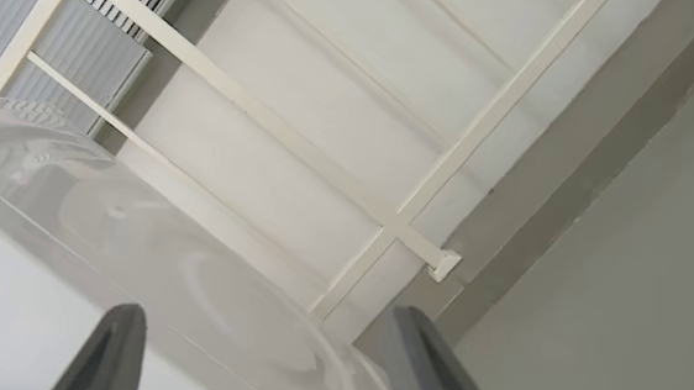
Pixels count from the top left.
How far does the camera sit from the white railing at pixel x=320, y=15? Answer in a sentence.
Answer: The scene depth at the white railing at pixel x=320, y=15 is 1.17 m.
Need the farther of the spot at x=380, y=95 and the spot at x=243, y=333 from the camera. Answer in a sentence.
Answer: Between the spot at x=380, y=95 and the spot at x=243, y=333, the more distant from the lens is the spot at x=380, y=95.
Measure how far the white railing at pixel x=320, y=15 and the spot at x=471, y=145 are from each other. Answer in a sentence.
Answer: The actual distance between the white railing at pixel x=320, y=15 and the spot at x=471, y=145 is close to 0.37 m.
